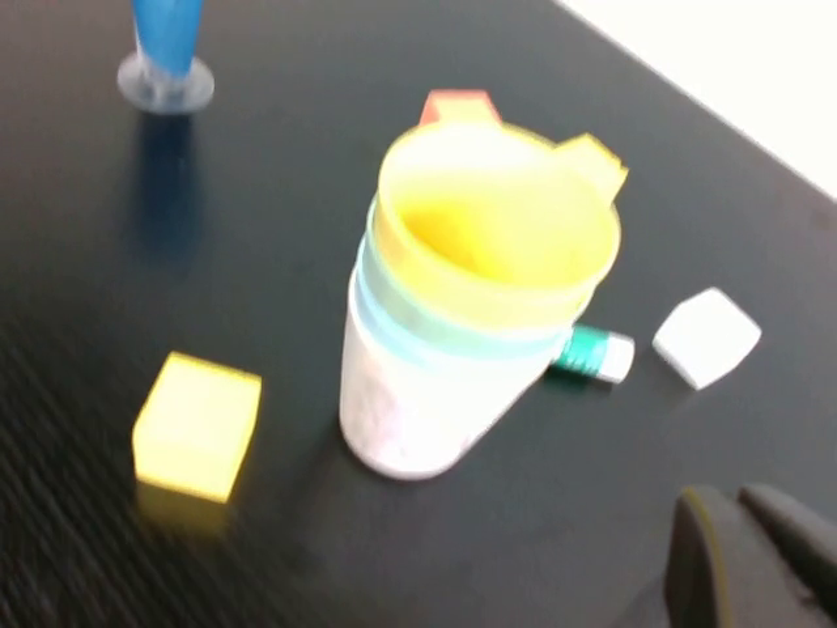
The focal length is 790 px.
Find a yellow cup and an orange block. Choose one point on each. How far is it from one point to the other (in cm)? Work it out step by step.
Yellow cup: at (495, 234), depth: about 29.9 cm
Orange block: at (466, 105), depth: about 44.6 cm
Offset across the image: about 8.9 cm
Depth offset = 44.6 - 29.9 = 14.7 cm
Total distance = sqrt(offset across the image^2 + depth offset^2) = sqrt(8.9^2 + 14.7^2) = 17.2 cm
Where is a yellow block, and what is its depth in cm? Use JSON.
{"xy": [192, 431], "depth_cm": 27.4}
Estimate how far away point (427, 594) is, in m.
0.29
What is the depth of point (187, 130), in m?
0.41
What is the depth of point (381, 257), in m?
0.24
